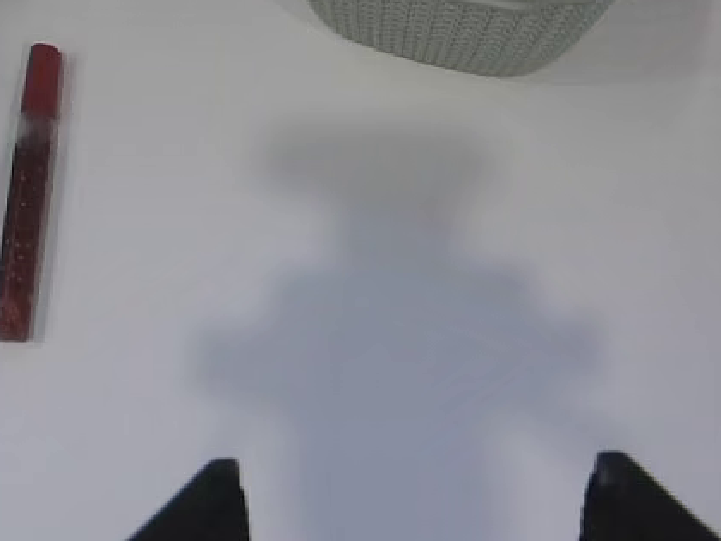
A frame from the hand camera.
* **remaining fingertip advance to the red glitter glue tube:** 25.7 centimeters.
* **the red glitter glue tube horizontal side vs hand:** Left.
